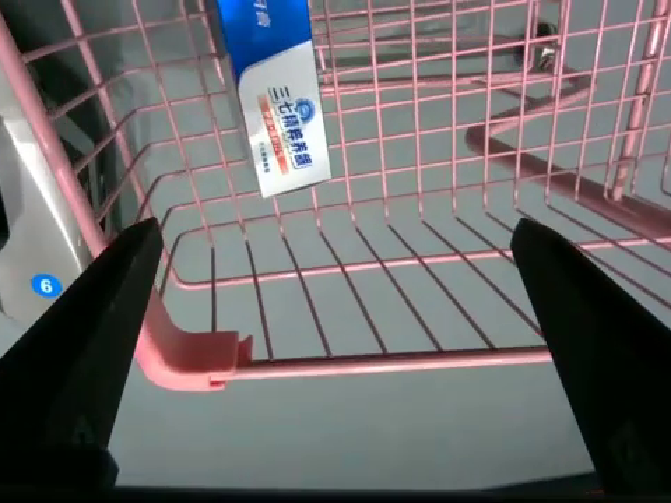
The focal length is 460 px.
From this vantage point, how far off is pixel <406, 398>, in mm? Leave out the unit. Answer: 1352
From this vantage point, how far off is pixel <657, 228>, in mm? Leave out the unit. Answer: 353
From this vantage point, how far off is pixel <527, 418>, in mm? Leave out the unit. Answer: 1502
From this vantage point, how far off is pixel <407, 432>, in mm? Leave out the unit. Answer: 1448
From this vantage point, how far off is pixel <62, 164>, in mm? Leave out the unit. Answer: 160
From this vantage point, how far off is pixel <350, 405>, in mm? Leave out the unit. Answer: 1330
